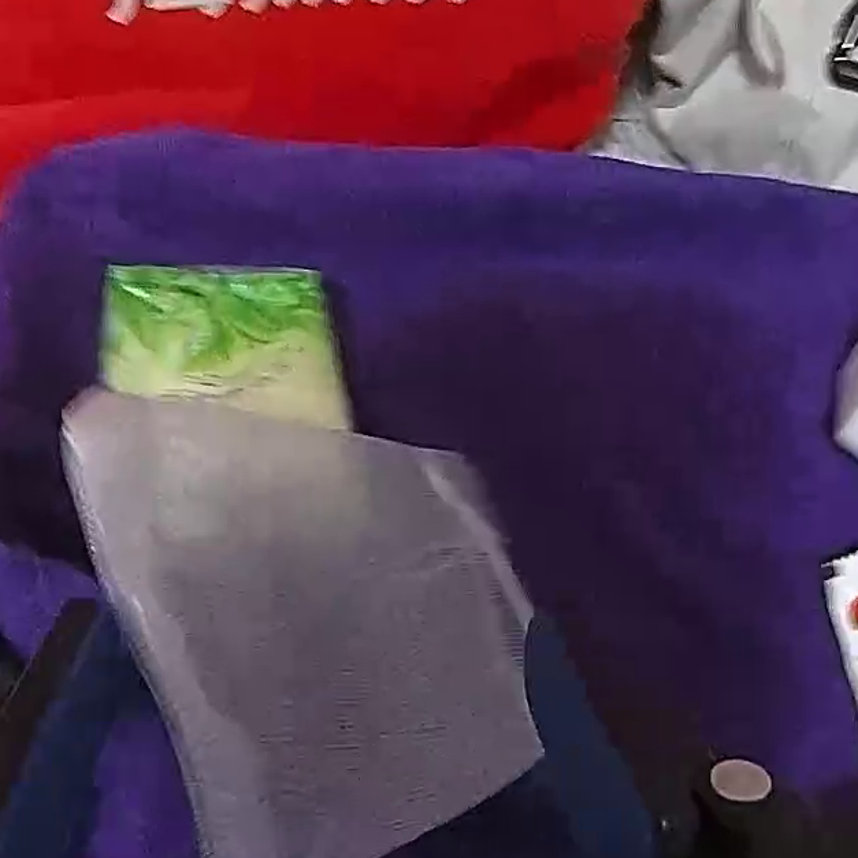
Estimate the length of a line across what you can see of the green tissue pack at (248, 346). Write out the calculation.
Actual size ~ 5.8 cm
Edges: (100, 343), (339, 349)
Size in pixels = sqrt((339 - 100)**2 + (349 - 343)**2) = 239 px
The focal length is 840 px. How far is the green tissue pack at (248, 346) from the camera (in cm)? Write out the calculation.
Depth = focal length * actual size / size in pixels = 840 * 5.8 / 239 = 20.4 cm
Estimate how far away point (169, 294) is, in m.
0.207
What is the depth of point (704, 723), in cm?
18.0
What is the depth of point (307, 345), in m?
0.205
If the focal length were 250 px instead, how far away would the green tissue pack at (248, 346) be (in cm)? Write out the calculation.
Depth = focal length * actual size / size in pixels = 250 * 5.8 / 239 = 6.1 cm
